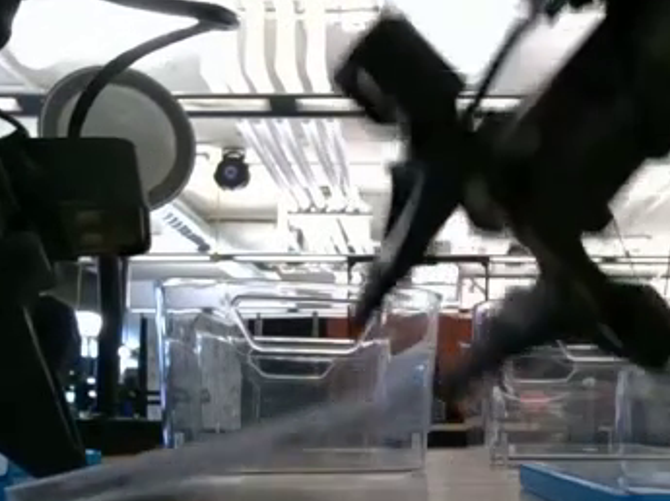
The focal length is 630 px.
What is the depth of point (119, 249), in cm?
28.6
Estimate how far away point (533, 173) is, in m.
0.25
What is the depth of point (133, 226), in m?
0.27
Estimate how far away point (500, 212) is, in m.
0.27
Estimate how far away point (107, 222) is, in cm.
26.5
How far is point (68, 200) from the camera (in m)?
0.24
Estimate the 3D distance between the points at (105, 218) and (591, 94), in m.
0.20
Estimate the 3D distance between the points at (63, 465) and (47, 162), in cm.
11.9
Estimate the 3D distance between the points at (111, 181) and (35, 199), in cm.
2.7
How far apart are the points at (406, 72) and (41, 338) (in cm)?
22.5
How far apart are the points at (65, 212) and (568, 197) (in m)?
0.20
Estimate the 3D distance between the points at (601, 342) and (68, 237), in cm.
24.9
